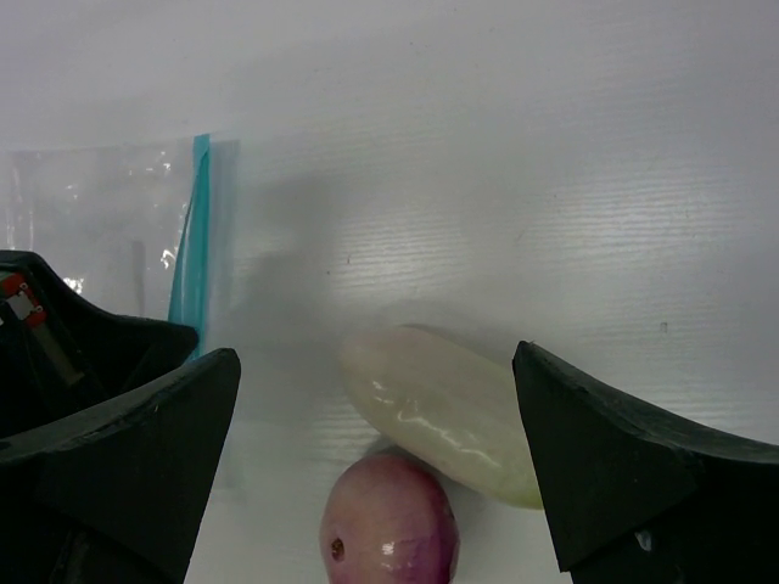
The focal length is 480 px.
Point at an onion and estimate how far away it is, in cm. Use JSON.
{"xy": [387, 532], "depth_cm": 20.9}
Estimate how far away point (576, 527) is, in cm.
10.1
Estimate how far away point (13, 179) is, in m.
0.34
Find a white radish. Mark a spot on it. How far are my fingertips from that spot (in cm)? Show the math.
Where the fingertips would meet: pixel (375, 357), depth: about 14.9 cm
White radish: pixel (431, 394), depth: about 21.5 cm
Forward = object depth - fingertip depth = 21.5 - 14.9 = 6.6 cm
Right of the fingertips: about 2.3 cm
Down from the fingertips: about 2.5 cm
Straight-line distance = sqrt(forward^2 + right^2 + down^2) = sqrt(6.6^2 + 2.3^2 + 2.5^2) = 7.4 cm
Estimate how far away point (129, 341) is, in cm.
23.3
